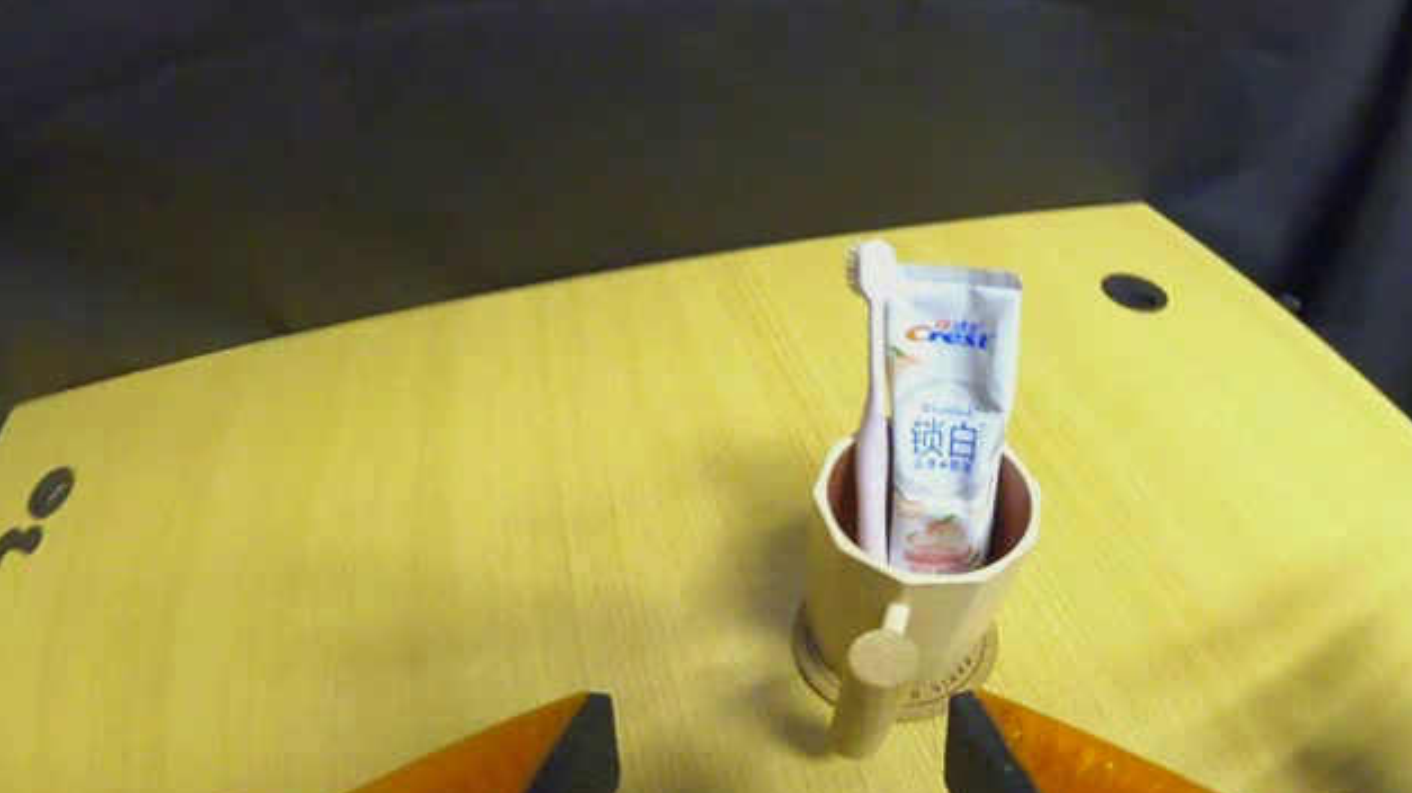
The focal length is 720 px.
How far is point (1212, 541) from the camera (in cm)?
33.8
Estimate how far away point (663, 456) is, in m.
0.381
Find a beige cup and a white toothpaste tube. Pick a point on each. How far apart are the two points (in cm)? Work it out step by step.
Beige cup: pixel (852, 584), depth ≈ 23.2 cm
White toothpaste tube: pixel (953, 471), depth ≈ 23.0 cm
Difference across the image ≈ 5.4 cm
Depth difference = 23.2 − 23.0 = 0.2 cm
Straight-line distance = √(difference across the image² + depth difference²) = √(5.4² + 0.2²) = 5.4 cm
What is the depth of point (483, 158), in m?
0.369
